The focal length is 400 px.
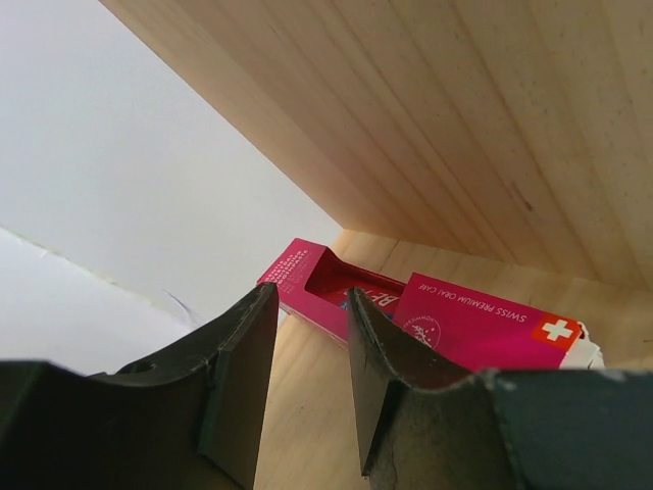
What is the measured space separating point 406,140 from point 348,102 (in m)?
0.023

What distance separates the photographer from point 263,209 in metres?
0.419

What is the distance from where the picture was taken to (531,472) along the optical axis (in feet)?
0.094

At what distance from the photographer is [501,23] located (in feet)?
0.247

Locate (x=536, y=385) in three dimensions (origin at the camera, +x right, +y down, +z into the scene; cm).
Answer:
(1.7, 1.1, 3.3)

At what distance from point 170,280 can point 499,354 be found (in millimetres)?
437

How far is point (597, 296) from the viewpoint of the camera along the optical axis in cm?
13.4

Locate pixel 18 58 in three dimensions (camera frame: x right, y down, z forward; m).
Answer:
(-0.225, -0.141, 0.293)

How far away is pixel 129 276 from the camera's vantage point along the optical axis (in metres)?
0.470

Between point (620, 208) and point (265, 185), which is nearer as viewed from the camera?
point (620, 208)

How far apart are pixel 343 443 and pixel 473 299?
0.089m

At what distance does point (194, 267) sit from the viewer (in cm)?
47.0

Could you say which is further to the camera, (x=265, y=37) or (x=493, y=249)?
(x=493, y=249)

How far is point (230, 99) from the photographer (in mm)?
186

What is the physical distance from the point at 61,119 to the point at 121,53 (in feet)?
0.274

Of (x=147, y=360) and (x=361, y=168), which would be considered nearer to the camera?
(x=147, y=360)

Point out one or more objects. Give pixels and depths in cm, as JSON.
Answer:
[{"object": "magenta toothpaste carton", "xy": [449, 317], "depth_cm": 12.7}, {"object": "shelf board", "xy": [307, 409], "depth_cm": 19.4}]

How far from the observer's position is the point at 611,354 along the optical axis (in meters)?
0.123
